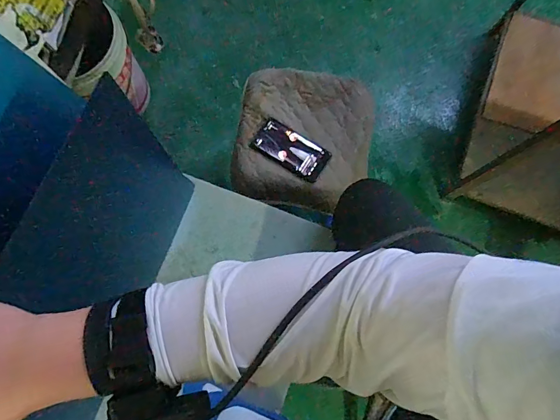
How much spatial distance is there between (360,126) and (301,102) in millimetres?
146

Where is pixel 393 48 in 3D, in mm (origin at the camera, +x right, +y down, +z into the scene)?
(434, -621, 1405)

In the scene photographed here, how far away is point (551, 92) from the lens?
4.598 ft

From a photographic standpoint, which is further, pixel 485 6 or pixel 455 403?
pixel 485 6

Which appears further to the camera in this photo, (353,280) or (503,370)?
(353,280)

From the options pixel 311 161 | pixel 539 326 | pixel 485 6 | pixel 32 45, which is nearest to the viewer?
pixel 539 326

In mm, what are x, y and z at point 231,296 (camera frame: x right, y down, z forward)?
(-32, 57, 240)

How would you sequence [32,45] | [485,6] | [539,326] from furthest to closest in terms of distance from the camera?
[485,6], [32,45], [539,326]

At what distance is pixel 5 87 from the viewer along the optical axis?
396 millimetres

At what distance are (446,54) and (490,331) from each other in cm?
149.4

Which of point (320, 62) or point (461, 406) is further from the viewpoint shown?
point (320, 62)

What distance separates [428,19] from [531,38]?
1.198ft

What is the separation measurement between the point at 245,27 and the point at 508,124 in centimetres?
97.1

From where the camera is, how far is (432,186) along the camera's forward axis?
4.389 ft

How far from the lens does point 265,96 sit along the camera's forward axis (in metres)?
0.837

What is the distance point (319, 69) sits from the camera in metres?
1.463

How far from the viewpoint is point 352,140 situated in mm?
819

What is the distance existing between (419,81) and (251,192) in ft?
3.299

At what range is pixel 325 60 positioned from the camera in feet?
4.691

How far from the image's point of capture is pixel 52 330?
262mm

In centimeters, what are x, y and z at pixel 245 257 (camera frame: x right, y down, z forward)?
(-6.5, 9.0, 69.7)

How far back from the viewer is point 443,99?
139.5cm

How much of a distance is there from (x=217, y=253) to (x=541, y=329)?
0.593 metres
